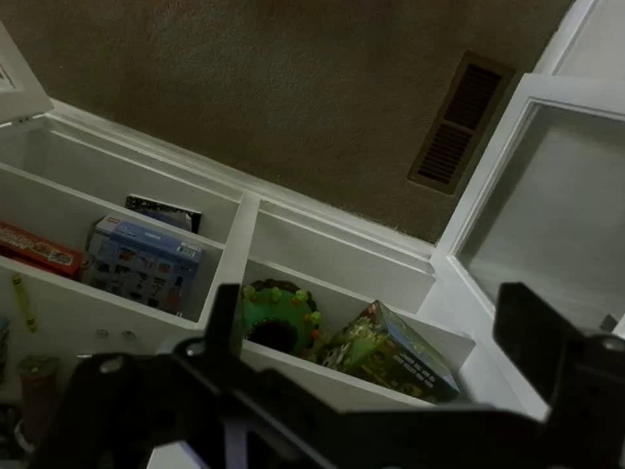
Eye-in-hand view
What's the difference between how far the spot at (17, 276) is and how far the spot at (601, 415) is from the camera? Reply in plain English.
The spot at (17, 276) sits 51.4cm further back.

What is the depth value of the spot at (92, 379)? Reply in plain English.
That's 10.0cm.

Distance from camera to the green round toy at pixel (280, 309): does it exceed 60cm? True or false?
true

